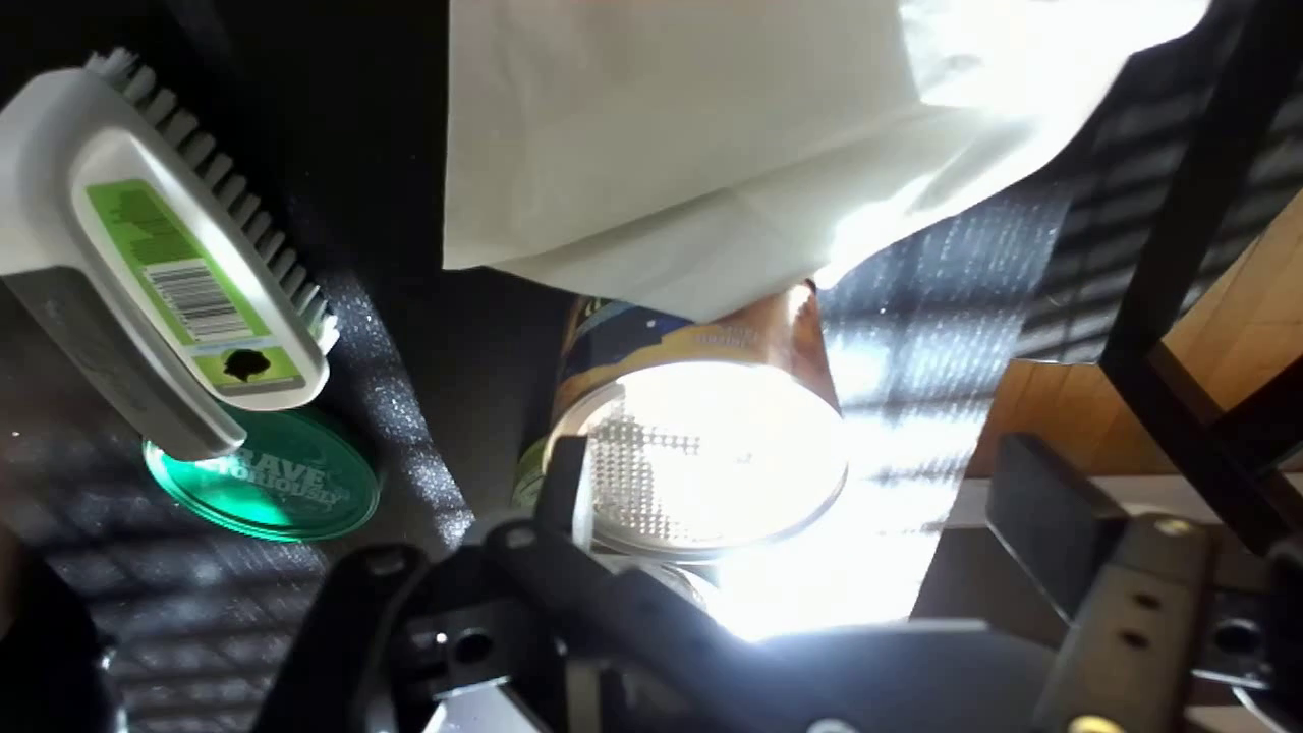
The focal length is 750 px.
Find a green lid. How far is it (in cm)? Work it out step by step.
Location: (291, 490)
Edge pixels: (150, 471), (376, 479)
Span in pixels = sqrt((376 - 150)**2 + (479 - 471)**2) = 226 px
Real span ~ 8.8 cm
Depth = focal length * real span / span in pixels = 750 * 8.8 / 226 = 29.2 cm
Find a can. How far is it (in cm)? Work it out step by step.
Location: (698, 400)
Edge pixels: (550, 435), (839, 416)
Span in pixels = sqrt((839 - 550)**2 + (435 - 416)**2) = 290 px
Real span ~ 7.6 cm
Depth = focal length * real span / span in pixels = 750 * 7.6 / 290 = 19.7 cm
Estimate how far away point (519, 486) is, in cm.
29.0
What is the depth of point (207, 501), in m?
0.31
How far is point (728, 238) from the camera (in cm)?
21.0
